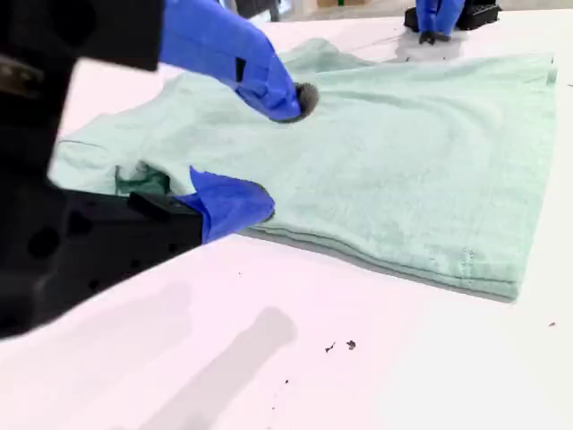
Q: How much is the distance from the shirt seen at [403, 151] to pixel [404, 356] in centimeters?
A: 18.3
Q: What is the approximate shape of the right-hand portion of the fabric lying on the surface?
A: Roughly rectangular
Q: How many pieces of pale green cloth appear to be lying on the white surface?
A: One
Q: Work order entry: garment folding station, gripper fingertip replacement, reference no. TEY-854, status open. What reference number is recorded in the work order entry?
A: TEY-854
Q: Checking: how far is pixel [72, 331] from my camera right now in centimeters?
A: 23.5
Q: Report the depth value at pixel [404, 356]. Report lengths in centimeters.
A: 18.7
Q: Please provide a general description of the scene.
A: A pale green piece of fabric, apparently a garment, lies on a white surface marked with a few small dark specks. A black gripper with blue fingertips extends over it from the left. Part of another blue and black device is visible at the top right.
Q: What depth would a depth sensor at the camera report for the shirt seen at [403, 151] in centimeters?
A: 30.7
